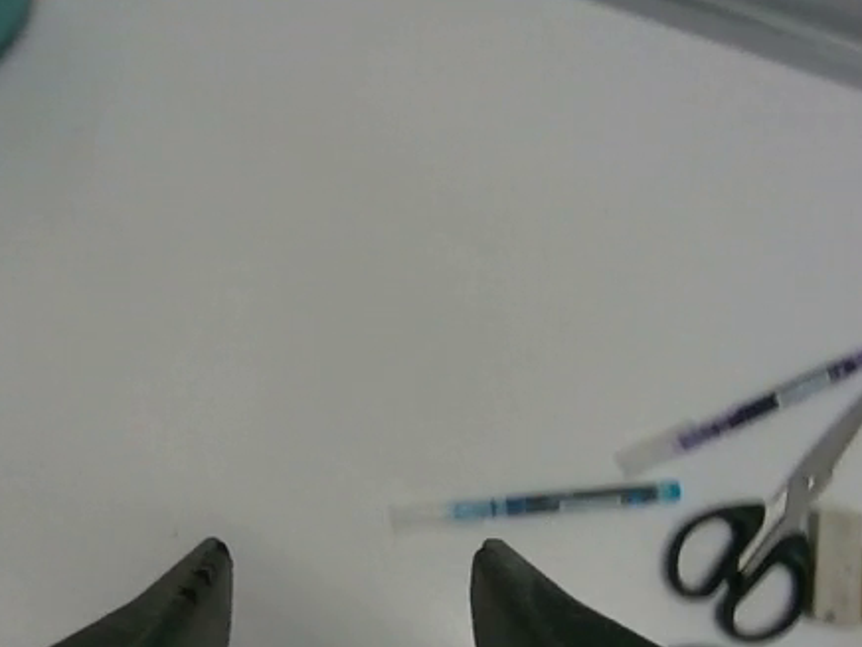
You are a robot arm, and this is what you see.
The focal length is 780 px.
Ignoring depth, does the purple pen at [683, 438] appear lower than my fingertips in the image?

No.

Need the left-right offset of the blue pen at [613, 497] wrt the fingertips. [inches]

From here, 5.0 in to the right.

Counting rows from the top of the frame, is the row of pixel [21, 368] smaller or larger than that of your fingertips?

The row number is smaller for pixel [21, 368].

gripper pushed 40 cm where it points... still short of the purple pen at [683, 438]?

no

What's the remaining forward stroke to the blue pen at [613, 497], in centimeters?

The blue pen at [613, 497]: 14.9 cm.

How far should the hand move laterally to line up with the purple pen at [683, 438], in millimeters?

Something like 164 mm to the right.

